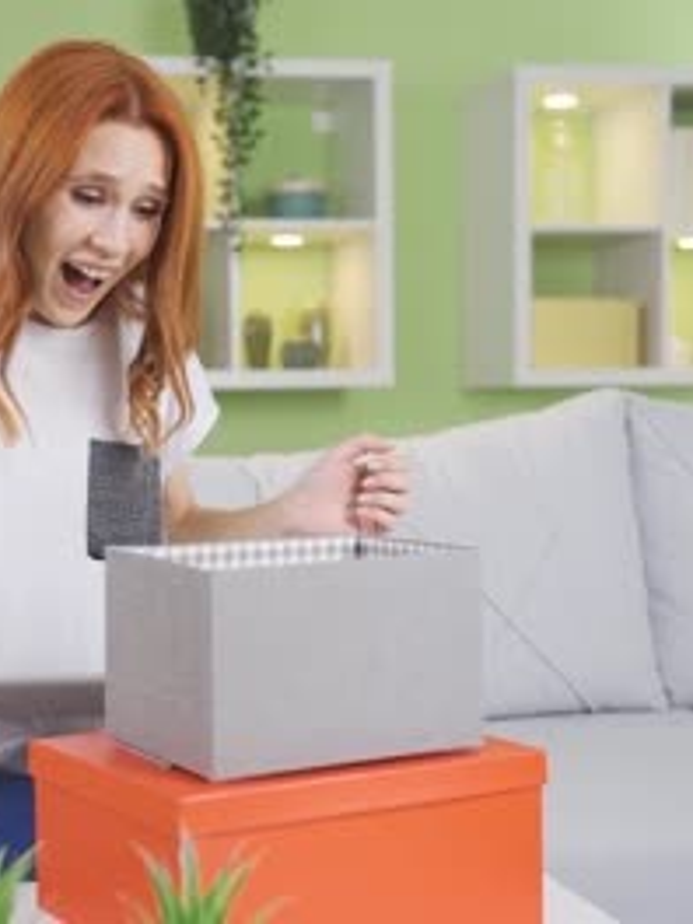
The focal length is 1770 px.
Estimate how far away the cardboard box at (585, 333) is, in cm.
435.5
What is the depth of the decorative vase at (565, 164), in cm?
453.1
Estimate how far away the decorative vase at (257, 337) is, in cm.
426.6
